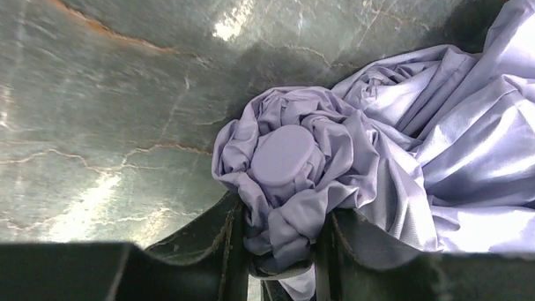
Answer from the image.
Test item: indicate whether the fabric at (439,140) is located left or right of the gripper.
Right.
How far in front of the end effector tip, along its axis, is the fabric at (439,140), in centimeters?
Roughly 1.0 centimeters.
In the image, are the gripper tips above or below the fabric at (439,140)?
Below.
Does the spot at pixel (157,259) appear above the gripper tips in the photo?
No.
